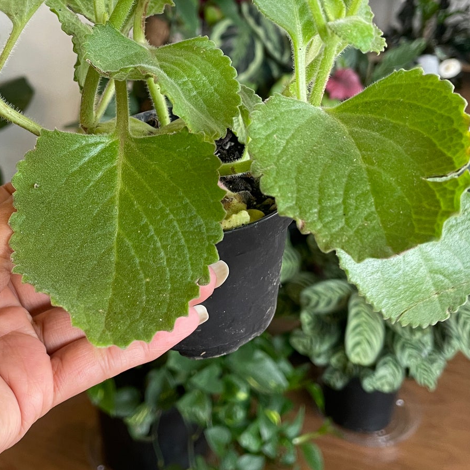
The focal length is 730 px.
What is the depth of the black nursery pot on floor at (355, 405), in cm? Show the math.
Edge pixels: (324, 401), (396, 401)
Real span ≈ 15.6 cm
Span in pixels = 396 − 324 = 72 px
Distance = focal length × real span / span in pixels = 730 × 15.6 / 72 = 158.2 cm
